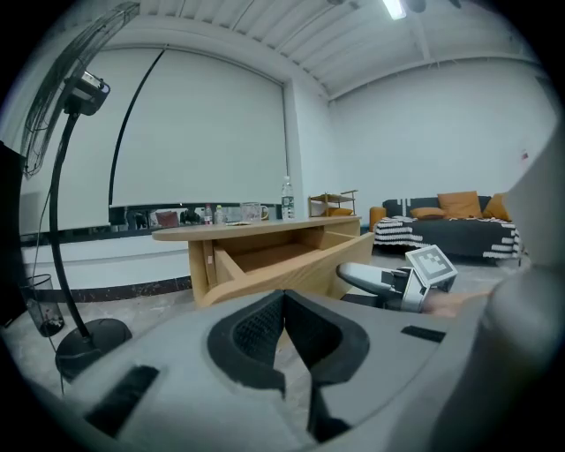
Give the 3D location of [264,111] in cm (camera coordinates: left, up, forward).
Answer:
(24.3, 145.5, 138.2)

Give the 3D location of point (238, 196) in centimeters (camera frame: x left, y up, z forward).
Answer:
(43.5, 28.7, 124.3)

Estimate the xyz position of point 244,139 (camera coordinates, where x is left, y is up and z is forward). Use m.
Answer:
(0.412, 0.930, 1.250)

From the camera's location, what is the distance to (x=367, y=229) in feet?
5.590

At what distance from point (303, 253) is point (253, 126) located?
1570mm

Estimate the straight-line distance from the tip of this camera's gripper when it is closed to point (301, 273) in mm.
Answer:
41

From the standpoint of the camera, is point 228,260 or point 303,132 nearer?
point 228,260

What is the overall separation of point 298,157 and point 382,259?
1.499 meters

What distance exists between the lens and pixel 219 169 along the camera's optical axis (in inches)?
43.60

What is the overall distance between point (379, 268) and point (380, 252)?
5.447 ft

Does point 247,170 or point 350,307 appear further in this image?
point 247,170

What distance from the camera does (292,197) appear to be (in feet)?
2.275

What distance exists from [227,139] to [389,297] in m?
1.549

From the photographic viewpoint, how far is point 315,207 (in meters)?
1.657

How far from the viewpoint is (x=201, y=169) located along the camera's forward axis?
100.6cm

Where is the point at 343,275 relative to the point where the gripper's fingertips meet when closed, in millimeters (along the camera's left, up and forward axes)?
(-77, -17, 62)

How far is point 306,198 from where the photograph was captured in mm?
1554

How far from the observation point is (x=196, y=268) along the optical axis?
0.258 m

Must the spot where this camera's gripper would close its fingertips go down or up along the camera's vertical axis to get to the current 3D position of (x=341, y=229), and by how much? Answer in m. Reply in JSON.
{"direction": "up", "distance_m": 0.039}

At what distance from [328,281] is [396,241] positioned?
54.89 inches

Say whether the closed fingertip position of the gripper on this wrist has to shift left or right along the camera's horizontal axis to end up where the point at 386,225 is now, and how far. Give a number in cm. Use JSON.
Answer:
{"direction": "right", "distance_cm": 105.6}

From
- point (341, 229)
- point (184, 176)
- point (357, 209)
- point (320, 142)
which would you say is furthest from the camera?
point (357, 209)

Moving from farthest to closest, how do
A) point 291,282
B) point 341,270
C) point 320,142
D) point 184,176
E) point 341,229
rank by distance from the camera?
point 320,142
point 184,176
point 341,229
point 341,270
point 291,282

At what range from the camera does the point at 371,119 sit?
63.75 inches

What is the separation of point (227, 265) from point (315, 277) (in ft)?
0.398

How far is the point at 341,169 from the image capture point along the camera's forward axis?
7.043 feet

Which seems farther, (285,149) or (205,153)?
(285,149)
